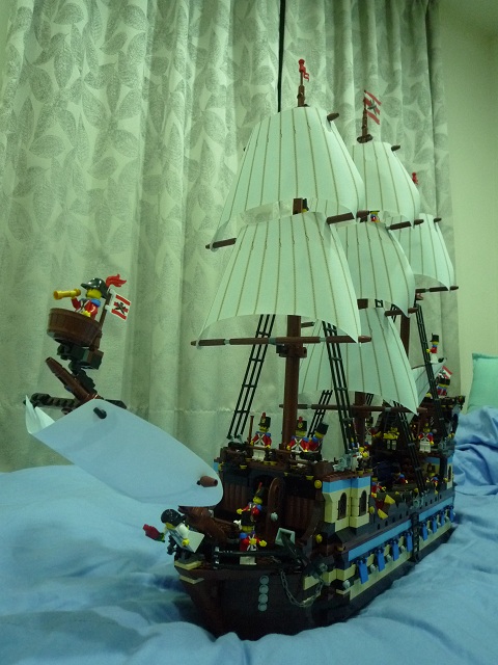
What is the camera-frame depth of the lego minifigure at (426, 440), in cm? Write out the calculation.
Opposite edges: (426, 426), (427, 453)
Physical size across the view ~ 4.2 cm
Apparent size = sqrt((427 - 426)**2 + (453 - 426)**2) = 27 px
Focal length ~ 480 px
Distance from the camera = focal length * physical size / apparent size = 480 * 4.2 / 27 = 74.7 cm
